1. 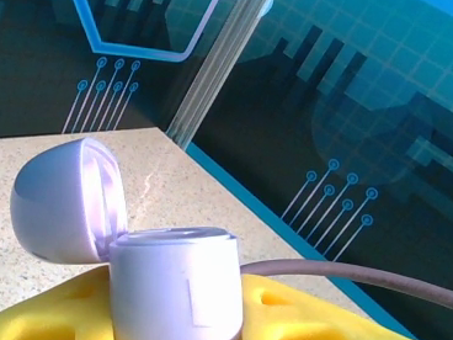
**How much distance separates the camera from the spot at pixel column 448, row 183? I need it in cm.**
Depth: 72 centimetres.

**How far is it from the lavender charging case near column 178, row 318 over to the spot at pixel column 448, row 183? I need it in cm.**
Around 73 centimetres, point to point.

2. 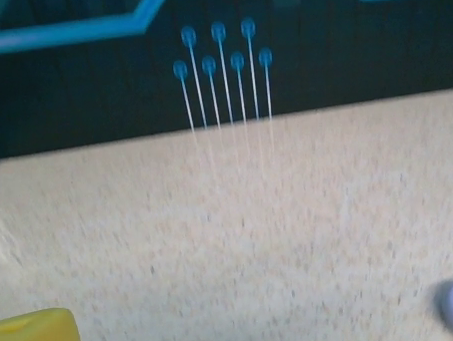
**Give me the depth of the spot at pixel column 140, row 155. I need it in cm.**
The camera is 51 centimetres from the spot at pixel column 140, row 155.

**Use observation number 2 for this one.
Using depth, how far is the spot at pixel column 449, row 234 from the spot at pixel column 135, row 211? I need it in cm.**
Around 31 centimetres, point to point.

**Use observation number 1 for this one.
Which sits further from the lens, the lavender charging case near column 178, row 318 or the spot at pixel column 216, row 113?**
The spot at pixel column 216, row 113 is deeper.

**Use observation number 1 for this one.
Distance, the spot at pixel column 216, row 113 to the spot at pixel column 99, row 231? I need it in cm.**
Somewhere around 83 centimetres.

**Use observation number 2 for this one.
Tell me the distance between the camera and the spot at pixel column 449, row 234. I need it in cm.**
About 33 centimetres.

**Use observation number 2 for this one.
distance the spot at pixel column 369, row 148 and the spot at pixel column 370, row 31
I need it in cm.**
About 16 centimetres apart.

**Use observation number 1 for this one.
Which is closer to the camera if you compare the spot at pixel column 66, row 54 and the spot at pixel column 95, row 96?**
The spot at pixel column 66, row 54 is nearer.

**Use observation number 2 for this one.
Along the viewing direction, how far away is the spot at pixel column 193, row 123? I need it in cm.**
The camera is 55 centimetres from the spot at pixel column 193, row 123.

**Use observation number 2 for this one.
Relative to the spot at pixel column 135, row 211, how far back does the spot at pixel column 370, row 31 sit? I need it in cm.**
The spot at pixel column 370, row 31 sits 8 centimetres further back.

